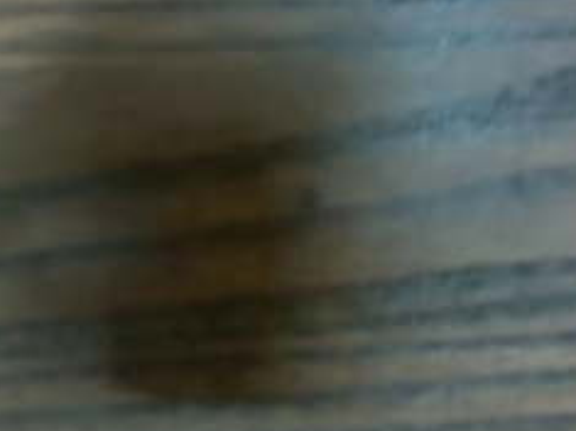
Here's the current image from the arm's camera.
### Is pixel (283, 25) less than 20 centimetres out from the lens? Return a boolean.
True

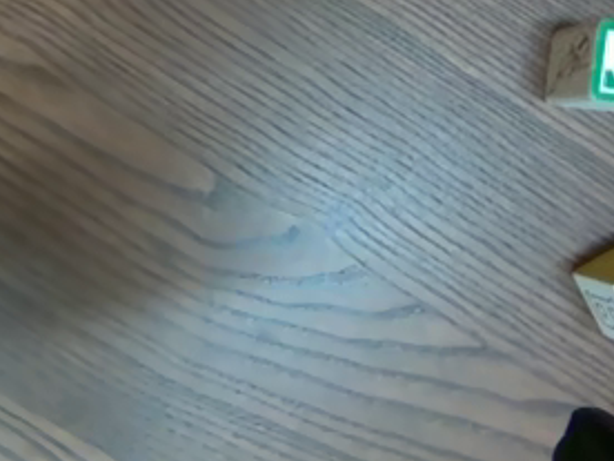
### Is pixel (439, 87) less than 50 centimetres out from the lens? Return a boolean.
True

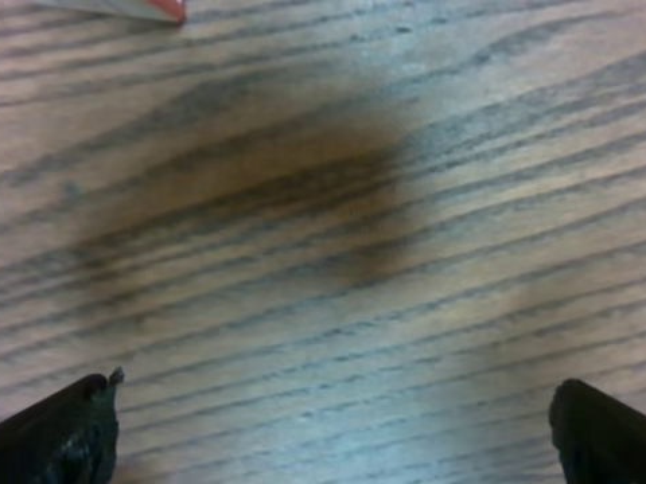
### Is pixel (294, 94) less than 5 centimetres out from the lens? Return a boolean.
False

